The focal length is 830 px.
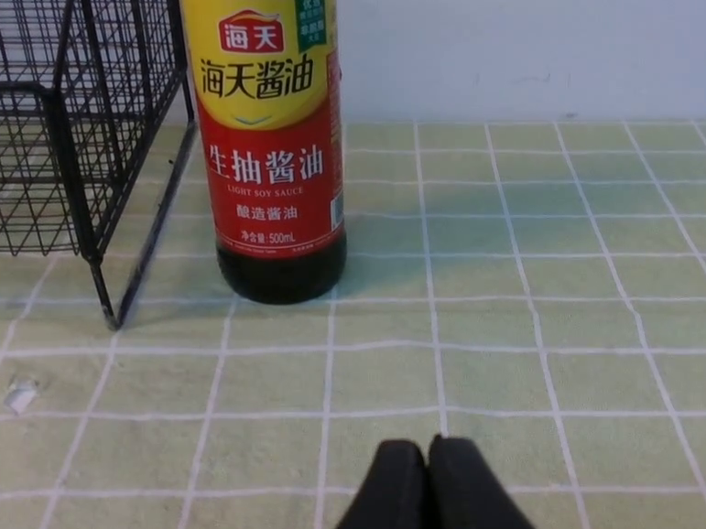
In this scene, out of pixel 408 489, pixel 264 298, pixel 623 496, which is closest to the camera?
pixel 408 489

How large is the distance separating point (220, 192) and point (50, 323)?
0.106m

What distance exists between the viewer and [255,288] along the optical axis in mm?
398

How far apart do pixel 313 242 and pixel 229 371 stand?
0.227ft

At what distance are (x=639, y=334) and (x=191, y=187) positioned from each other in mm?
273

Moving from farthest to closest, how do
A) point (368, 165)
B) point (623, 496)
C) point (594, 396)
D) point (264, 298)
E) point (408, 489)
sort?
point (368, 165) → point (264, 298) → point (594, 396) → point (623, 496) → point (408, 489)

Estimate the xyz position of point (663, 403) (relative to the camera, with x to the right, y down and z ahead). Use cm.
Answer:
(12.9, 5.8, 33.9)

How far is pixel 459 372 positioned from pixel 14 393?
189 millimetres

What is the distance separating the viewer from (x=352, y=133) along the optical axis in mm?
570

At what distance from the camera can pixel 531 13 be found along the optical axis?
21.36 inches

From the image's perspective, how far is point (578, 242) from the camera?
447 mm

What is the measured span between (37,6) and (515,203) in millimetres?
333

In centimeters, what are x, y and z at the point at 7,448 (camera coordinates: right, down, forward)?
(-13.5, 7.2, 33.3)

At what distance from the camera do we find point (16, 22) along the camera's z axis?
1.841 feet

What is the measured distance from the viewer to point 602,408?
33.7 centimetres

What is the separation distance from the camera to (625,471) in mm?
308

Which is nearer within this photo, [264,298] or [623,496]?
[623,496]

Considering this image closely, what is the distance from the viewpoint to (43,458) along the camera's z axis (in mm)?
328

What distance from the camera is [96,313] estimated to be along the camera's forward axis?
1.324 ft

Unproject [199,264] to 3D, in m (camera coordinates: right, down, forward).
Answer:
(-0.079, 0.000, 0.435)

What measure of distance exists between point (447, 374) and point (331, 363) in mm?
51

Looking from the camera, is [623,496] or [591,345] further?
[591,345]

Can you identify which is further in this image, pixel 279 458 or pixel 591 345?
pixel 591 345
